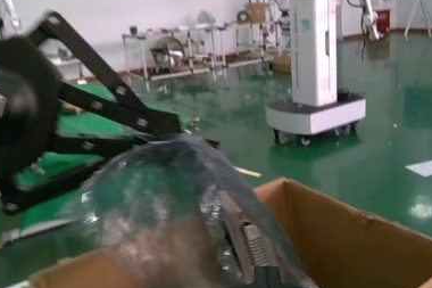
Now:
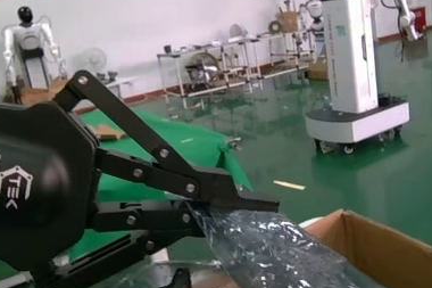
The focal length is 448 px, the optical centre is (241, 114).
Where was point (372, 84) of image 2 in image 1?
[332, 79]
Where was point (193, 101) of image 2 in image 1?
[156, 85]
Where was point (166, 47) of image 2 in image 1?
[132, 28]
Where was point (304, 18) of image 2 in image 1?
[272, 11]
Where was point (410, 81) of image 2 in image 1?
[370, 80]
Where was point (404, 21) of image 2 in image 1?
[367, 20]
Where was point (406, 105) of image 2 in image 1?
[363, 101]
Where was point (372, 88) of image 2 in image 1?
[332, 83]
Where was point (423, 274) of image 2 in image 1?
[350, 235]
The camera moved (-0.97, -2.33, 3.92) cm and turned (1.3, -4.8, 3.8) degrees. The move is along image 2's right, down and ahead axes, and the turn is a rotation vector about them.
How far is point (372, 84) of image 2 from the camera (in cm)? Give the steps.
Same point in image 1: (332, 79)
Lens distortion: small
Corrected for the turn = (332, 79) rotated by (-1.3, 4.8, -3.8) degrees = (369, 81)
Shift in x = 369 - 372 = -3 px, too small to triangulate
Depth ≈ 322.5 cm
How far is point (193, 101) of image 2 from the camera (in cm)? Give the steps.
Same point in image 1: (156, 85)
Lens distortion: small
Corrected for the turn = (156, 85) rotated by (-1.3, 4.8, -3.8) degrees = (193, 100)
Shift in y = 100 - 101 = -1 px, too small to triangulate
Depth ≈ 606.9 cm
